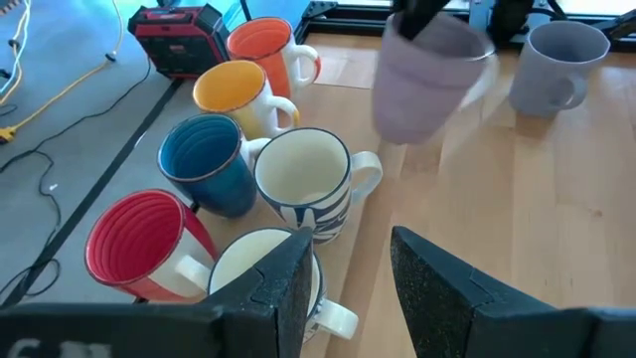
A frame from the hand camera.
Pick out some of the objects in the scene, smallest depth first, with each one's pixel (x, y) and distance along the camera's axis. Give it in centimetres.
- white blue patterned mug: [323, 314], 22.0 cm
- gray mug: [419, 83], 26.3 cm
- white blue patterned mug: [304, 175], 28.3 cm
- red mug: [137, 247], 31.0 cm
- blue mug: [209, 158], 36.2 cm
- gray mug: [556, 61], 38.0 cm
- yellow mug: [241, 90], 38.3 cm
- orange mug: [269, 42], 41.9 cm
- red black jobsite radio: [181, 42], 178.6 cm

